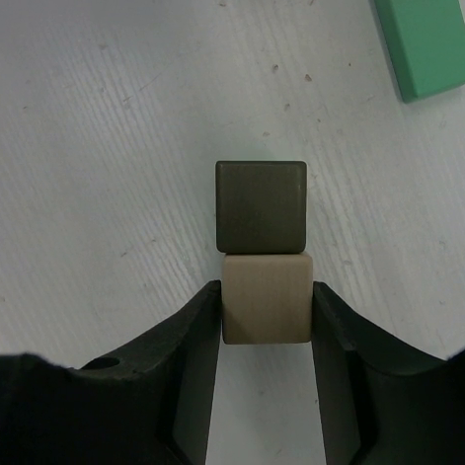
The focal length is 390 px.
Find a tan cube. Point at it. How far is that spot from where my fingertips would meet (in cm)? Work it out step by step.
Where the fingertips would meet: pixel (267, 281), depth ≈ 14.9 cm
Tan cube: pixel (267, 297), depth ≈ 12.6 cm
Forward = object depth - fingertip depth = 12.6 - 14.9 = -2.3 cm
Right of the fingertips ≈ 0.0 cm
Down from the fingertips ≈ 0.3 cm
Total distance = sqrt(forward^2 + right^2 + down^2) = sqrt((-2.3)^2 + 0.0^2 + 0.3^2) = 2.3 cm
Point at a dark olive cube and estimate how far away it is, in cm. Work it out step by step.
Location: (260, 206)
Opposite edges: (261, 161), (261, 254)
Size in the image = 254 - 161 = 93 px
Real size ≈ 2.9 cm
Distance from the camera = focal length * real size / size in the image = 390 * 2.9 / 93 = 12.2 cm
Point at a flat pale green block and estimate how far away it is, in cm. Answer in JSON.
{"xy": [424, 40], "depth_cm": 16.4}
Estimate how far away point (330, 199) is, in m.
0.183
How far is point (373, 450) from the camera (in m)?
0.067
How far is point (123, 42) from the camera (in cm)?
17.2
